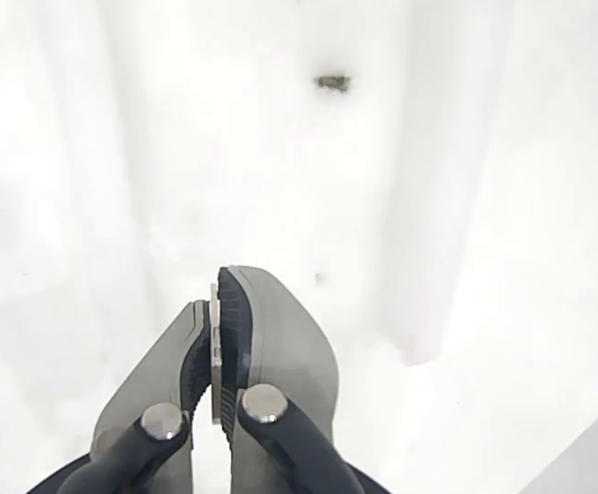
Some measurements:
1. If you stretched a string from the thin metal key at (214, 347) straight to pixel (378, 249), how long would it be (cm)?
15.4 centimetres.
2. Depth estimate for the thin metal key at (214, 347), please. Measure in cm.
10.5 centimetres.
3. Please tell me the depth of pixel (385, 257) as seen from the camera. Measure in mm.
246 millimetres.
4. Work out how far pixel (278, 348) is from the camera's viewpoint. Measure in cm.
9.2 centimetres.
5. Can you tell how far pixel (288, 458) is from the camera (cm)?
7.3 centimetres.
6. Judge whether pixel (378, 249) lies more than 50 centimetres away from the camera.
No.
